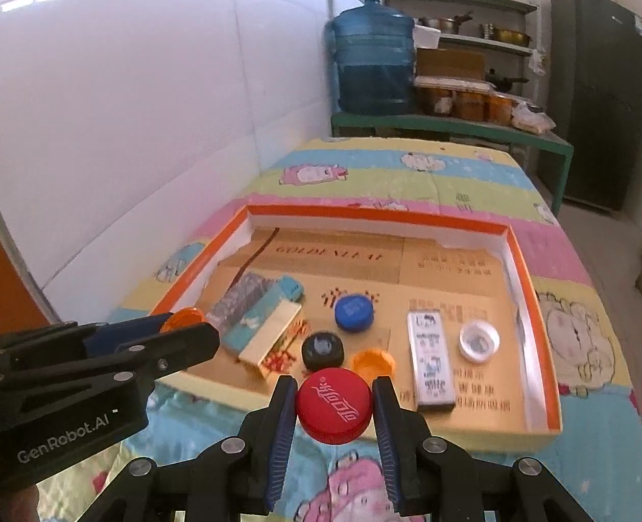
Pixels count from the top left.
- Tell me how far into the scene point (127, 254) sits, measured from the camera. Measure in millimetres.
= 310
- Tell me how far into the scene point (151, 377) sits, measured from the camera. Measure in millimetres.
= 103
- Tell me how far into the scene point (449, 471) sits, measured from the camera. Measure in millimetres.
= 56
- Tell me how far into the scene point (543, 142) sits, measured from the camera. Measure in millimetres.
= 762
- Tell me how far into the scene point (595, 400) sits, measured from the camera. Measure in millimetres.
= 150
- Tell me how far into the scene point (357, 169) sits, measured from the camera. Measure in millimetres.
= 530
